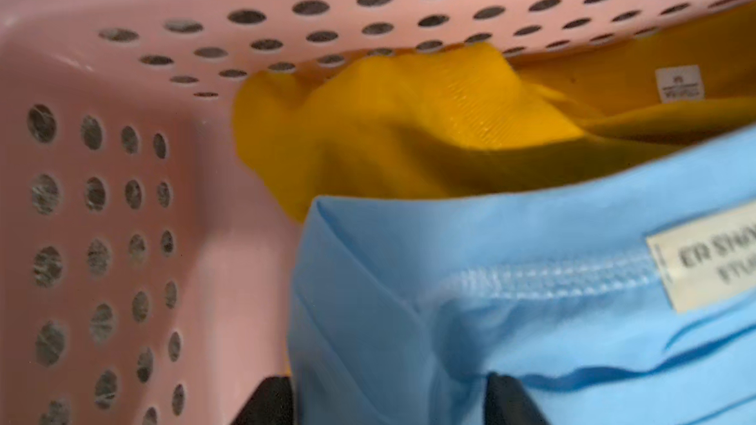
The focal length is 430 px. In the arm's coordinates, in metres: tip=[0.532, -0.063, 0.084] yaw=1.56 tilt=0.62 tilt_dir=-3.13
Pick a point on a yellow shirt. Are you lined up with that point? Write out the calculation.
Yellow shirt: at (416, 128)
Spot straight below the gripper: (393, 326)
Gap right in the picture: about 0.008 m
Gap up in the picture: about 0.059 m
Picture right, in the arm's axes = (cos(yaw), sin(yaw)) = (cos(1.56), sin(1.56)) = (0.011, 1.000)
Picture up, in the arm's axes = (-sin(yaw), cos(yaw)) = (-1.000, 0.011)
Move = gap right * picture right + gap up * picture up = 0.008 * (0.011, 1.000) + 0.059 * (-1.000, 0.011) = (-0.059, 0.009) m
Goal = tip + move = (0.532, -0.063) + (-0.059, 0.009) = (0.473, -0.054) m
Length of the move = sqrt((-0.059)^2 + 0.009^2) = 0.060 m
Lined up (within 0.02 m)? 0.060 >= 0.02, so no
